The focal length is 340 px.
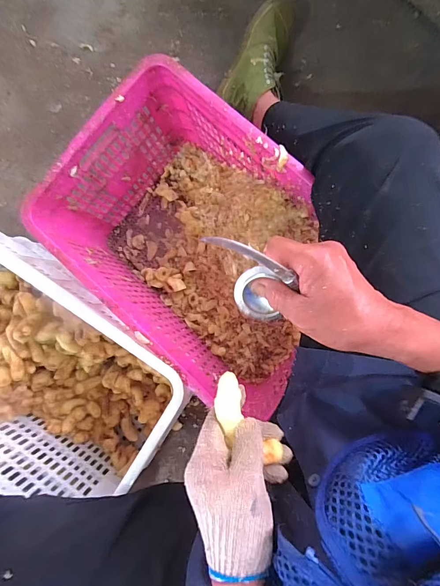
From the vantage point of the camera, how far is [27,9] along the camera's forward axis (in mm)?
835

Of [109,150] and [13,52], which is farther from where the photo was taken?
[13,52]

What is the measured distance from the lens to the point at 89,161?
581 mm

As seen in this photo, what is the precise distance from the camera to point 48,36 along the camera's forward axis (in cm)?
82.8

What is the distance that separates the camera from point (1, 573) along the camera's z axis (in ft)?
1.378

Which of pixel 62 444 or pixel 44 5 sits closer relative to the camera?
pixel 62 444

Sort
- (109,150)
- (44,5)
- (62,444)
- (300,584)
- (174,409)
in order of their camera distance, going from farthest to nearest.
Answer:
1. (44,5)
2. (62,444)
3. (109,150)
4. (174,409)
5. (300,584)

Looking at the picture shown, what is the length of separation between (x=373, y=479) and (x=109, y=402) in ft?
1.967

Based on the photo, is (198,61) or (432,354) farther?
(198,61)

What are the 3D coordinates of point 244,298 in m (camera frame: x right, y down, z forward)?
(0.026, 0.006, 0.367)

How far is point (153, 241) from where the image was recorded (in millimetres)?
787

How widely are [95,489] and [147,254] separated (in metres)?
0.493

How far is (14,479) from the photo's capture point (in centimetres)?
58.8

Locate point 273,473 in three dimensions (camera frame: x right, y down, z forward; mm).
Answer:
(56, 191, 361)

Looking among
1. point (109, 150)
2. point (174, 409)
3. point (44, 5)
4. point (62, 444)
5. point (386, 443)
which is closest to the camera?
point (386, 443)

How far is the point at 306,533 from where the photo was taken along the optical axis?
0.299 m

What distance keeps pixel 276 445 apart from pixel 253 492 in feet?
0.204

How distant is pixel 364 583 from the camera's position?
250mm

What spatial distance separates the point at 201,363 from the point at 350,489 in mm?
350

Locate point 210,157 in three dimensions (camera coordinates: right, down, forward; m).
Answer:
(-0.022, -0.298, 0.753)

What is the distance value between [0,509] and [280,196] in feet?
2.105

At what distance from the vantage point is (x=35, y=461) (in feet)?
2.112

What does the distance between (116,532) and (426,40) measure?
1.043 metres
